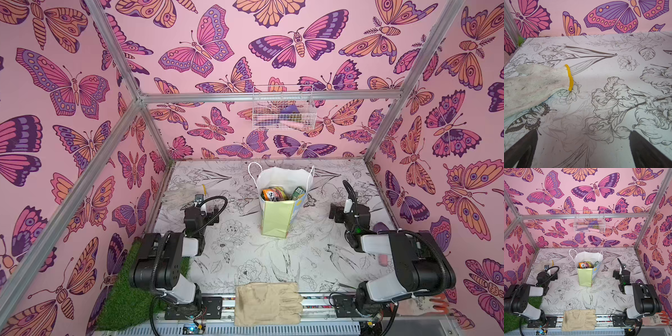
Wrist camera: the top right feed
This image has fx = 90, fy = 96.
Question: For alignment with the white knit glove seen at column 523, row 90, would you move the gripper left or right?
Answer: left

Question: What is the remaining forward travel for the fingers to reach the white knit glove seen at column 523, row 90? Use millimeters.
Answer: 124

